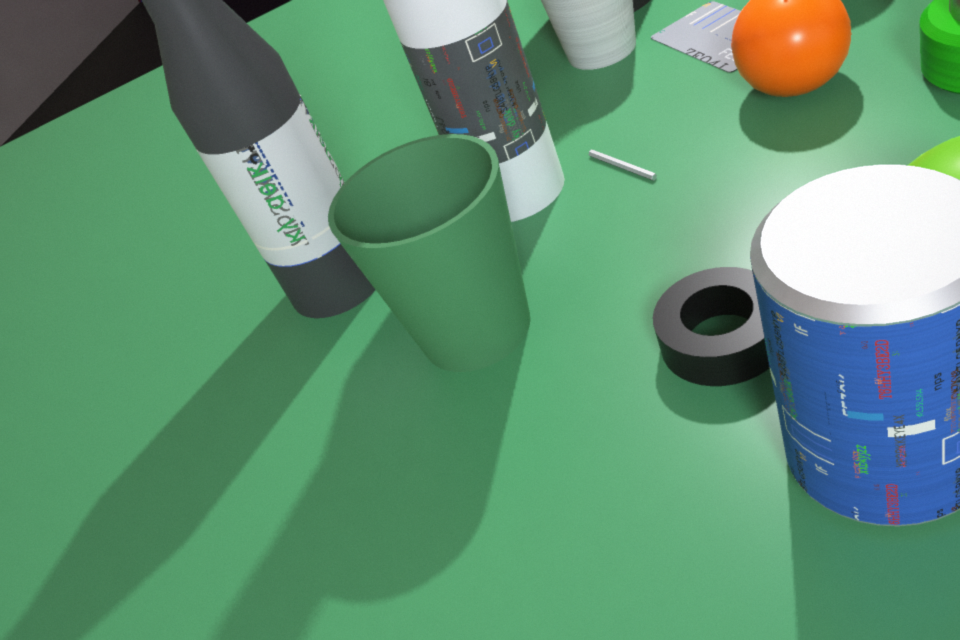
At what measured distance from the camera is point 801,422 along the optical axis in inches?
12.81

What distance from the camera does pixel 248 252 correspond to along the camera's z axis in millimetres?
621

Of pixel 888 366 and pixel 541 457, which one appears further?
pixel 541 457

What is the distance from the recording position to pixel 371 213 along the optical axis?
46.6 centimetres

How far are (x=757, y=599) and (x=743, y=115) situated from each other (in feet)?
1.020

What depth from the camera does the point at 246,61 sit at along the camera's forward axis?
452 millimetres

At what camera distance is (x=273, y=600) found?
0.407 metres

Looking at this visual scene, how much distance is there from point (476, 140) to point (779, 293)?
195 millimetres

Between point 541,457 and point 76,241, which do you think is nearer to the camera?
point 541,457

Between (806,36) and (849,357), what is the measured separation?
0.928 feet

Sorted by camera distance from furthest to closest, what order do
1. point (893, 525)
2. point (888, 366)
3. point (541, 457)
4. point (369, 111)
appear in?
point (369, 111) → point (541, 457) → point (893, 525) → point (888, 366)

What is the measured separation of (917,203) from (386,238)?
25.5cm

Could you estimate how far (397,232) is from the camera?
1.571ft

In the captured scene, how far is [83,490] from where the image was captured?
50.1 cm

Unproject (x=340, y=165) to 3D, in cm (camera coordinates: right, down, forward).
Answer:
(-9.8, -10.8, 66.5)

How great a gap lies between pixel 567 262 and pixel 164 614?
261mm

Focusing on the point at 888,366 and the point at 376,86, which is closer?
the point at 888,366

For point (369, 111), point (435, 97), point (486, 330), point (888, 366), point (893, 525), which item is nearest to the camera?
point (888, 366)

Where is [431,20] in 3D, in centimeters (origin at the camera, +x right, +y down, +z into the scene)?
(-2.4, -14.8, 46.9)

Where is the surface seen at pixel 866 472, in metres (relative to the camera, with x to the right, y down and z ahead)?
(0.130, 0.051, 0.320)

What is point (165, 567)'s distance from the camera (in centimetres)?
44.2

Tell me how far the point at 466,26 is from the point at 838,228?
0.241 m

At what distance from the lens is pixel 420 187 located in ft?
1.555
